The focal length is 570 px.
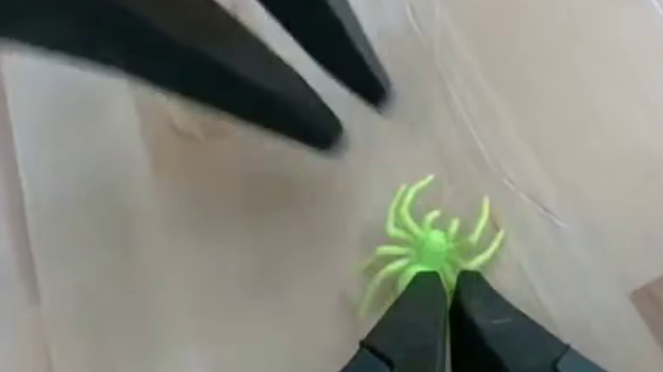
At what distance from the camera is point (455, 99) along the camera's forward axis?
127mm

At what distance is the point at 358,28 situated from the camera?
107 mm

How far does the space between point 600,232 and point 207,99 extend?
78 mm

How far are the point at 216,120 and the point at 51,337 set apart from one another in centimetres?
7.2

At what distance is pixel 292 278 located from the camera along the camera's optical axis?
13.1 cm

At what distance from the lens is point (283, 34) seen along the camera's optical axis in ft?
0.505

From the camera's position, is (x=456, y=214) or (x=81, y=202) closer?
(x=456, y=214)

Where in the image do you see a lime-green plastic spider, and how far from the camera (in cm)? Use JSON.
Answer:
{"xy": [432, 244], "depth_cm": 11.6}

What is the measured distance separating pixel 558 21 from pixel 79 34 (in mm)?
94

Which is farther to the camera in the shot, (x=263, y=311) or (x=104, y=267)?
(x=104, y=267)

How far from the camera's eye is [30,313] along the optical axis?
0.163 m

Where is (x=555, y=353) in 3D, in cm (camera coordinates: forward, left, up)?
(7.0, -2.9, -2.2)

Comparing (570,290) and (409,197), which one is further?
(409,197)

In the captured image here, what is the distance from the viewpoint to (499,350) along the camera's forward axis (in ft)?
0.237

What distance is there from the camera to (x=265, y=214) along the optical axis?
0.140 meters

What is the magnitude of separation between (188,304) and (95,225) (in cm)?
4.1

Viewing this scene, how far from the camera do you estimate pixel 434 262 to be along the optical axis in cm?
11.5

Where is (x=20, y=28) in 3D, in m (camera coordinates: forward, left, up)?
(0.099, 0.049, 0.025)
